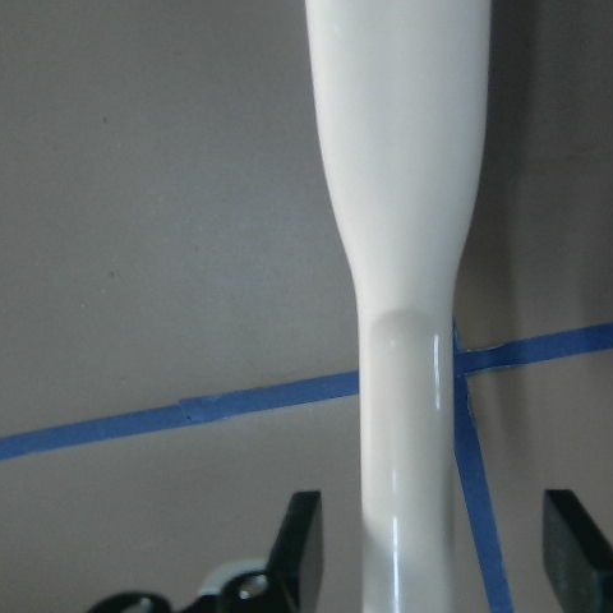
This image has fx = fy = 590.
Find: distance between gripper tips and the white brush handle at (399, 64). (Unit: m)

about 0.116m

